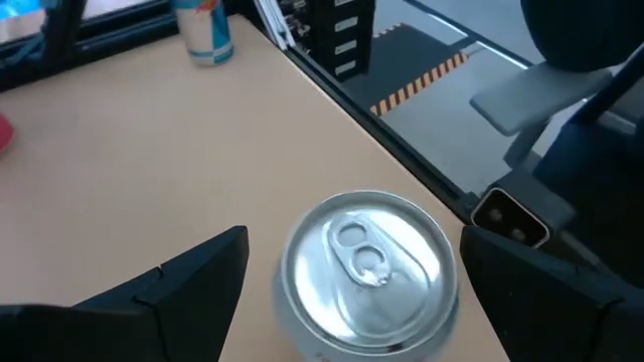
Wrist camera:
In a straight line, how far is the can located at (202, 20) from the fingertips, in mm? Number only.

331

